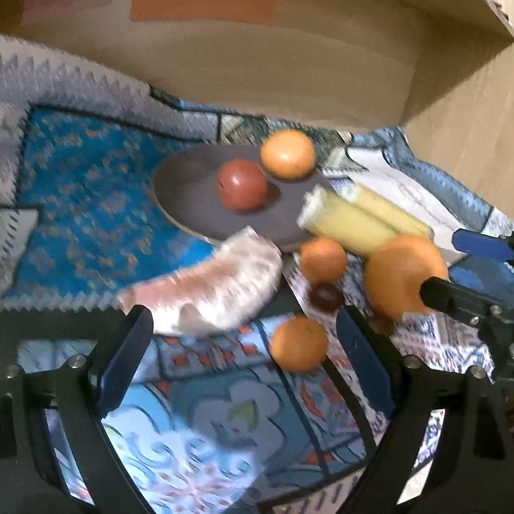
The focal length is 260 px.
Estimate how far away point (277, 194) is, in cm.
28.0
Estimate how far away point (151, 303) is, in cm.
14.4
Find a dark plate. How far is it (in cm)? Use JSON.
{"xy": [185, 202], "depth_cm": 24.2}
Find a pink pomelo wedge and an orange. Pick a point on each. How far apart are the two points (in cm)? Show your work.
Pink pomelo wedge: at (211, 290), depth ≈ 14.8 cm
Orange: at (287, 159), depth ≈ 27.2 cm
Difference across the image ≈ 13.4 cm
Depth difference = 27.2 − 14.8 = 12.4 cm
Straight-line distance = √(difference across the image² + depth difference²) = √(13.4² + 12.4²) = 18.3 cm
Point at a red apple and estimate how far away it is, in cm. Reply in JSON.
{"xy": [242, 186], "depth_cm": 22.3}
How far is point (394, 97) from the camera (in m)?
0.40
